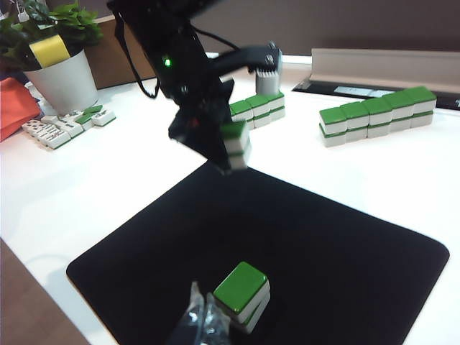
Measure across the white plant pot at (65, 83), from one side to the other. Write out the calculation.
Real size ≈ 11.9 cm
Opposite edges: (55, 65), (72, 110)
Size in pixels = sqrt((72 - 55)^2 + (110 - 65)^2) = 48 px
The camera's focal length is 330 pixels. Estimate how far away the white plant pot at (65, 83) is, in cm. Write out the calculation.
Depth = focal length * real size / size in pixels = 330 * 11.9 / 48 = 81.8 cm
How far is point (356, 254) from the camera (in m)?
0.354
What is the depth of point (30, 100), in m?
0.876
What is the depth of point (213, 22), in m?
0.893
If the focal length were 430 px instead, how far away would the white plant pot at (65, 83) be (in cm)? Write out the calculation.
Depth = focal length * real size / size in pixels = 430 * 11.9 / 48 = 106.6 cm
